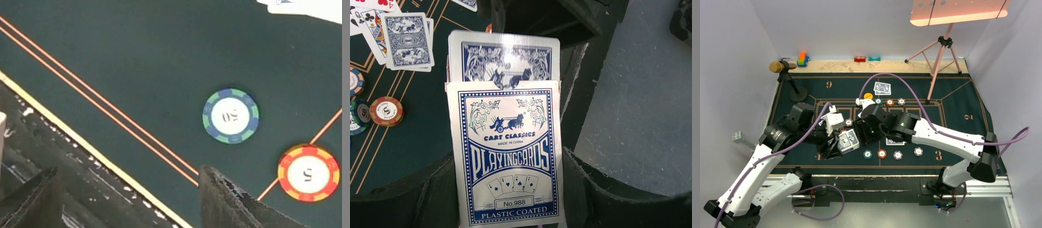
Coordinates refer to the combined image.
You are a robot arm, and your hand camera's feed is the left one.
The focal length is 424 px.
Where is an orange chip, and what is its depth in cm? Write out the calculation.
Location: (308, 173)
Edges: (280, 159), (336, 187)
Size in the image = sqrt((336 - 280)^2 + (187 - 159)^2) = 63 px
Actual size: about 4.1 cm
Distance from the camera = focal length * actual size / size in the image = 424 * 4.1 / 63 = 27.6 cm
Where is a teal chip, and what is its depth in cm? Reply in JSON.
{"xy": [230, 115], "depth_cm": 30.5}
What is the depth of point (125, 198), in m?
0.360
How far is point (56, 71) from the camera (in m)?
0.354
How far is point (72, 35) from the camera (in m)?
0.342
